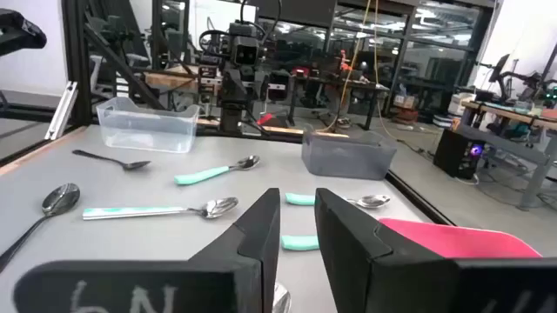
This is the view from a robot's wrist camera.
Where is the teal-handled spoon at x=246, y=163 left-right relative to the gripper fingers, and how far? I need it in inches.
2.8 in left
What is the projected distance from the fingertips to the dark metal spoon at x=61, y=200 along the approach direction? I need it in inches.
roughly 8.9 in
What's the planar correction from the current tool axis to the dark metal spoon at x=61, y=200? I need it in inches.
11.6 in left and 5.1 in down
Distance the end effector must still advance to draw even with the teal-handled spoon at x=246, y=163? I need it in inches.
roughly 16.3 in
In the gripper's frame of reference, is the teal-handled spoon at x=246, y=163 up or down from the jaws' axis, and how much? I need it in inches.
6.1 in down
